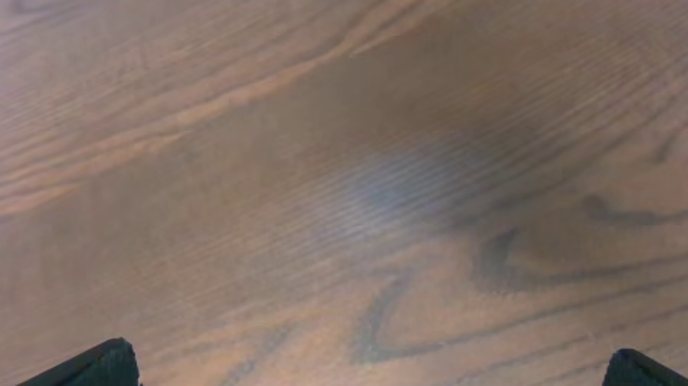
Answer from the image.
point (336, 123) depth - 0.367 meters
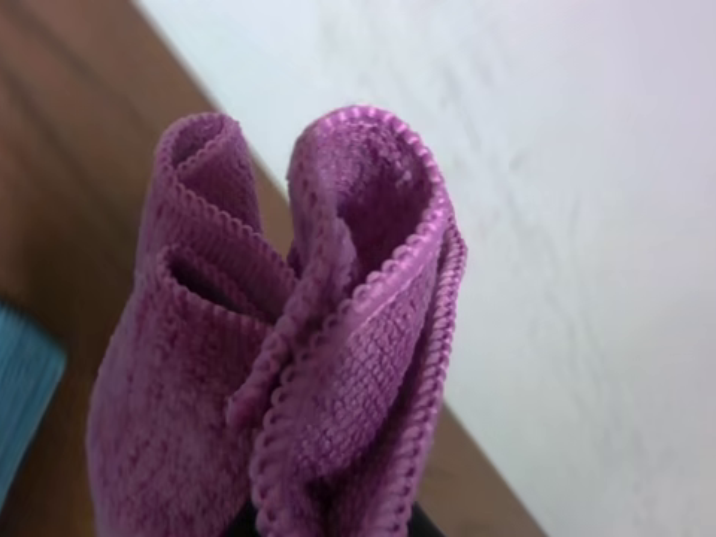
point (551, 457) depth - 0.608 meters
